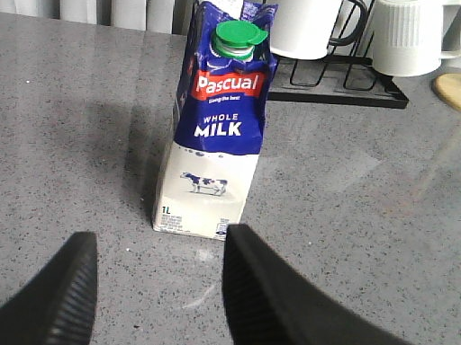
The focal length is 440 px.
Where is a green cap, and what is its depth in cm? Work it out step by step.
Pixel: (236, 39)
Opposite edges: (215, 35), (259, 42)
Apparent size = sqrt((259 - 215)**2 + (42 - 35)**2) = 45 px
Real size ~ 3.0 cm
Distance = focal length * real size / apparent size = 440 * 3.0 / 45 = 29.3 cm
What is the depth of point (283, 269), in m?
0.09
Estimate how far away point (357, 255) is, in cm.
41.4
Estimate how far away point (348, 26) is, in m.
0.59
